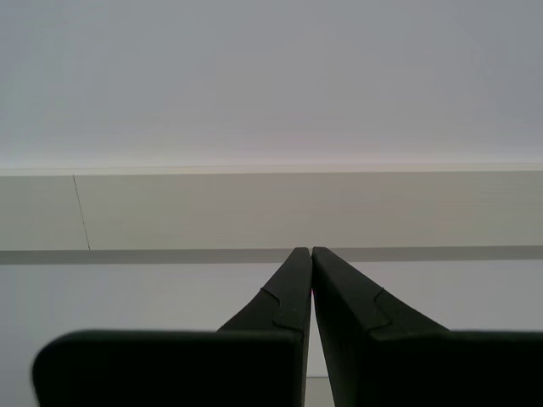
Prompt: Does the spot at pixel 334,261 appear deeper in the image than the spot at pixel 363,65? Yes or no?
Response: no

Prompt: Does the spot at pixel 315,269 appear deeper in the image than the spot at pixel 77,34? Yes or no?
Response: no

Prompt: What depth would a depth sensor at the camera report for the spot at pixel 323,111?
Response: ~39.9 cm

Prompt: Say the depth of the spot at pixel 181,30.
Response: ~37.3 cm

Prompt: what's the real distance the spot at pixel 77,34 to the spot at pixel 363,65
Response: ~33.0 cm

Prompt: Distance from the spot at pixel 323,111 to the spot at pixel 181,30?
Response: ~18.7 cm

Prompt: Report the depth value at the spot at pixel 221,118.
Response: ~40.5 cm

